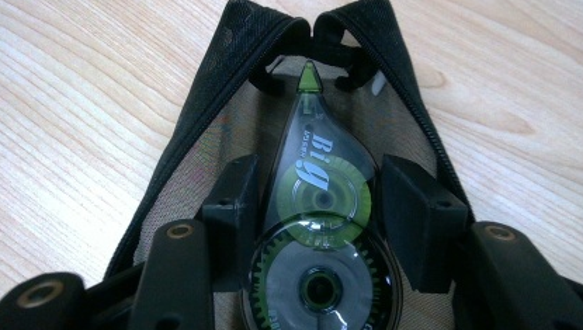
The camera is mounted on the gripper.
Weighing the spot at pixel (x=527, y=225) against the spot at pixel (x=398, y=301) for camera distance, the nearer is the spot at pixel (x=398, y=301).
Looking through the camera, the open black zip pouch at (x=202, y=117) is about 3.2 inches away.
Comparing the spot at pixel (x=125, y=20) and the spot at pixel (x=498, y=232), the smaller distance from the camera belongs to the spot at pixel (x=498, y=232).
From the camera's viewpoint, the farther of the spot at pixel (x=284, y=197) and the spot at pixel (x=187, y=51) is the spot at pixel (x=187, y=51).
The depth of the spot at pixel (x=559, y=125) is 6.4 inches.
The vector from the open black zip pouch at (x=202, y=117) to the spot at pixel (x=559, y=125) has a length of 7.3 inches.
